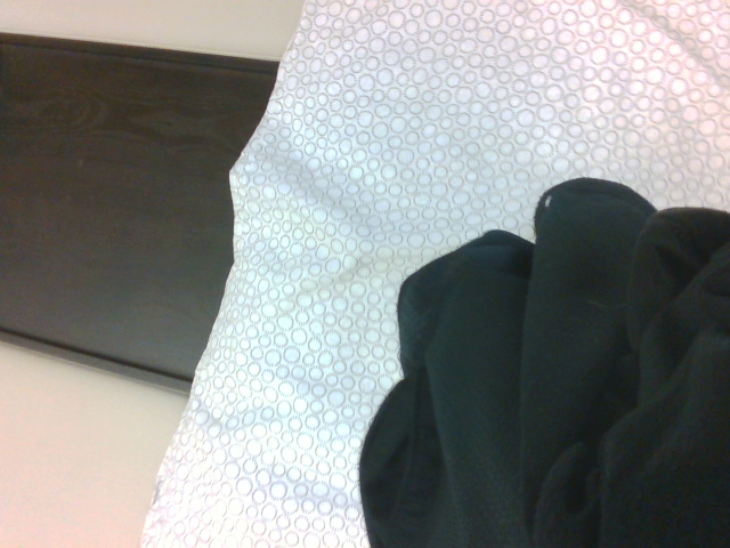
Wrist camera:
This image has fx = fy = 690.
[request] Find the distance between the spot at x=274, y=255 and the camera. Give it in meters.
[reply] 0.613 metres.
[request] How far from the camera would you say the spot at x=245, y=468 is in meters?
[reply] 0.593 metres.
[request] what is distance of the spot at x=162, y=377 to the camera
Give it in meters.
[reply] 0.725 metres.
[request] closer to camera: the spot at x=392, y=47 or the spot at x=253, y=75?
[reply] The spot at x=392, y=47.
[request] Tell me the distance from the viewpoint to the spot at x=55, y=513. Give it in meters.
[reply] 0.754 metres.
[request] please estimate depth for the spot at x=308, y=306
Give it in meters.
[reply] 0.594 metres.
